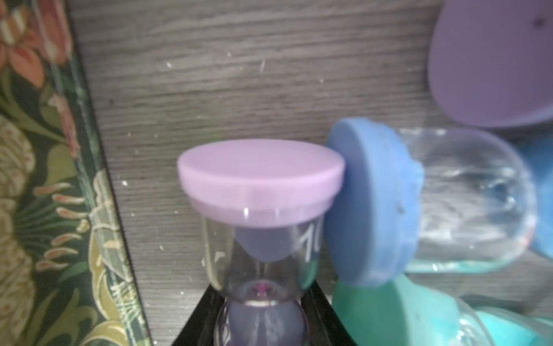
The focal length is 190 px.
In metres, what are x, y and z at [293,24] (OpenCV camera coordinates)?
(0.008, -0.045, 0.063)

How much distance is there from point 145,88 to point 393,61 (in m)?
0.088

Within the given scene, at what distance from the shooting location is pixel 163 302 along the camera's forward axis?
10.7cm

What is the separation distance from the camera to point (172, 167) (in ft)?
0.269

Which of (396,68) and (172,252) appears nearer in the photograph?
(396,68)

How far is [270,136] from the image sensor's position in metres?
0.075

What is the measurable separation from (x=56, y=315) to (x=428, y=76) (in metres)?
0.173

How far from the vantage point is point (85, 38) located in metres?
0.068

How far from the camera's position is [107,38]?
68 millimetres

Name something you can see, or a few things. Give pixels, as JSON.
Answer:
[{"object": "blue hourglass", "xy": [374, 204]}]

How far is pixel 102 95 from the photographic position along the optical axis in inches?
2.91

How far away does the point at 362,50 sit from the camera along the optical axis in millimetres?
64

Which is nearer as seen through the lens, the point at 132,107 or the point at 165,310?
the point at 132,107

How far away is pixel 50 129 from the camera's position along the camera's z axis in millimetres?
76

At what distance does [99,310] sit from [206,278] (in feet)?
0.195

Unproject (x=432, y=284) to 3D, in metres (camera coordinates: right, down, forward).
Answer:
(0.078, 0.050, 0.093)

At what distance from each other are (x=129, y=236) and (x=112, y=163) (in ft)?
0.115
